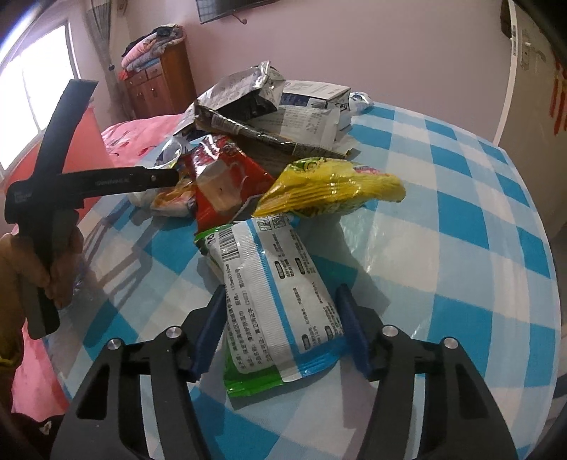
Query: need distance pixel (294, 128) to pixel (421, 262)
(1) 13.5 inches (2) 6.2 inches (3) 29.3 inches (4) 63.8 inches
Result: 2
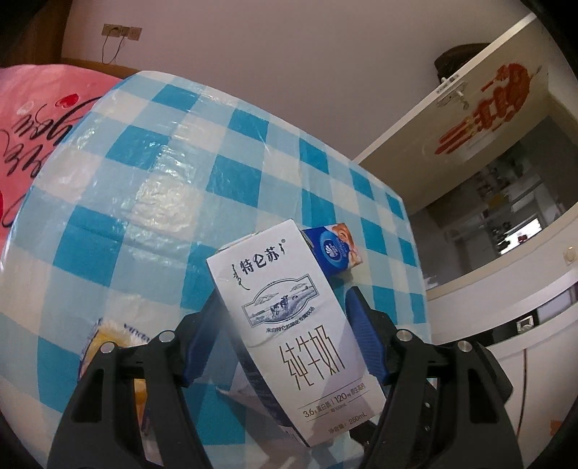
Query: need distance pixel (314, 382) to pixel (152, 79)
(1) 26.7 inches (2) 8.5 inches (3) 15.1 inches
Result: 3
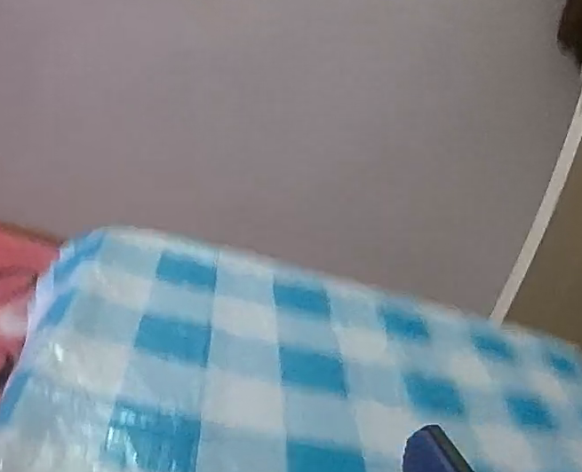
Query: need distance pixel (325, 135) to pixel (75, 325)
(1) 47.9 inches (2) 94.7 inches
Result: 1
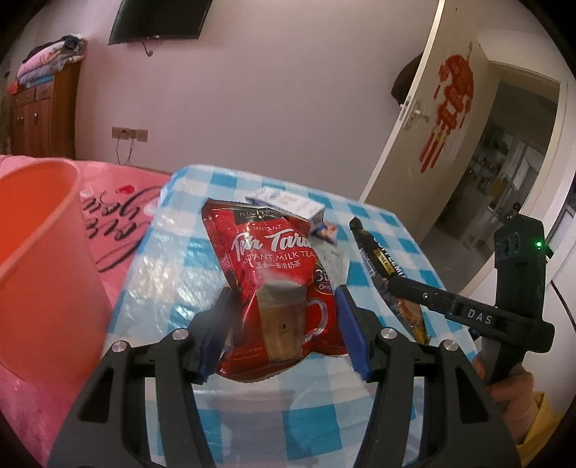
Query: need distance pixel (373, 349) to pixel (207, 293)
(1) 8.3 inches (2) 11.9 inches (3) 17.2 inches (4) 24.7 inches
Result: 1
